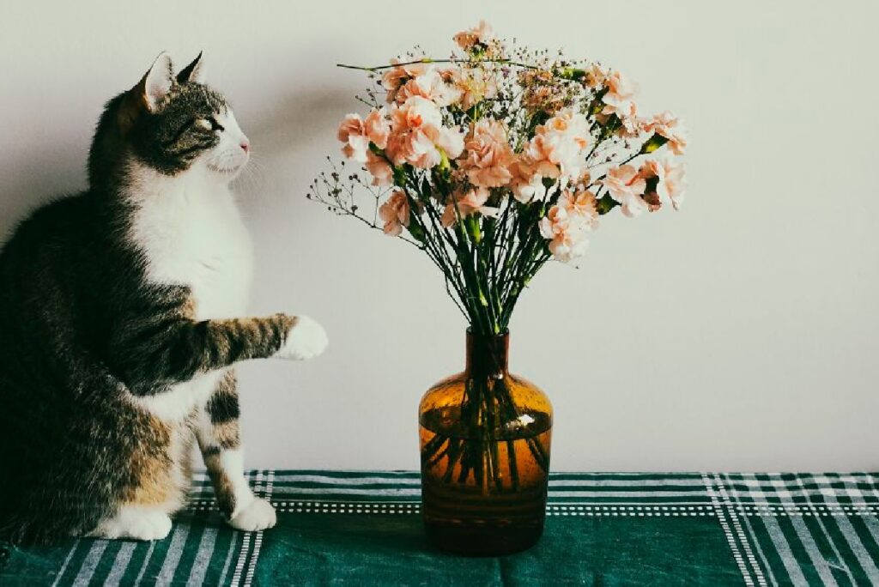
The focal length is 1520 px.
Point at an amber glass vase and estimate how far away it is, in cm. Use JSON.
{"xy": [485, 454], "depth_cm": 135.9}
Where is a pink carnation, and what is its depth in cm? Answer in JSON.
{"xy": [421, 135], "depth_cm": 122.9}
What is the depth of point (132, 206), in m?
1.351
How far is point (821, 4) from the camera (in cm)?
143.2
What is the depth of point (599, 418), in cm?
155.8
